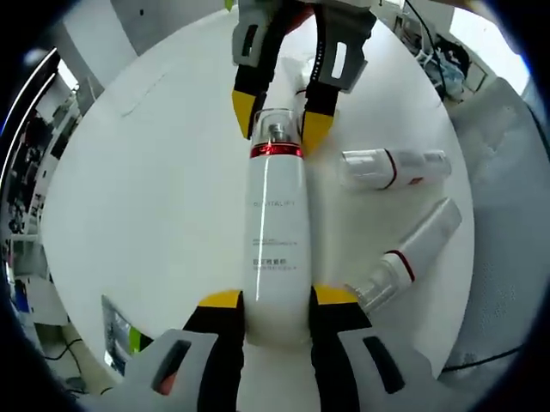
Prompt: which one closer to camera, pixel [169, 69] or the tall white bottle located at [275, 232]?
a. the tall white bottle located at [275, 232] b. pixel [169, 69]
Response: a

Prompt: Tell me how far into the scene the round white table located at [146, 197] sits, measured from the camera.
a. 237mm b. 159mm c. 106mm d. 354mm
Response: b

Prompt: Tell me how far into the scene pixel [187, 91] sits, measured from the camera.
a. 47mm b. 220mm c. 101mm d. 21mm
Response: b

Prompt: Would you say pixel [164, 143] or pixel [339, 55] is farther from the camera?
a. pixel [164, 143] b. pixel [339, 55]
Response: a

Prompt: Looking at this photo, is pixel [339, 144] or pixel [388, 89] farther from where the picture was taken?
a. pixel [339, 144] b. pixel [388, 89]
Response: b

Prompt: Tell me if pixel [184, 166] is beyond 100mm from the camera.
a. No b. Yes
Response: b

